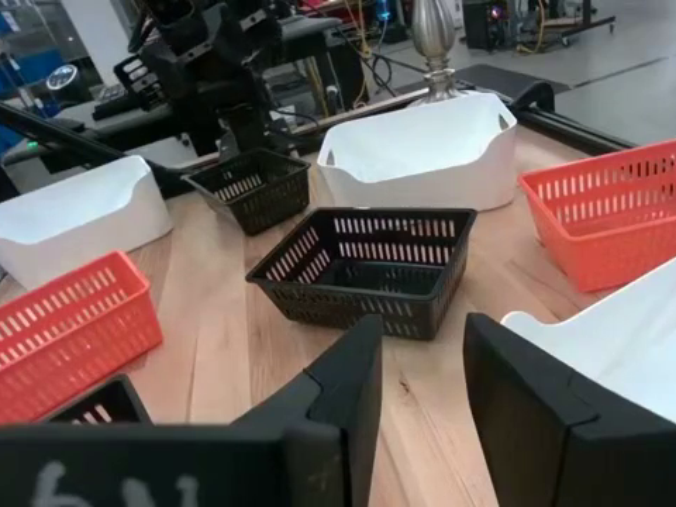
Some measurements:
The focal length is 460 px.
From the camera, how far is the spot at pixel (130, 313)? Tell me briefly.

365 millimeters from the camera.

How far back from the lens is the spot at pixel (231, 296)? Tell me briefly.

I'd estimate 430 millimeters.

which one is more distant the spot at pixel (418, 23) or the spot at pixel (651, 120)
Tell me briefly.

Looks like the spot at pixel (651, 120).

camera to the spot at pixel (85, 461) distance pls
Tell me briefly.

It's roughly 38 millimeters from the lens.

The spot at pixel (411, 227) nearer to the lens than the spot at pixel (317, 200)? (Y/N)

Y.

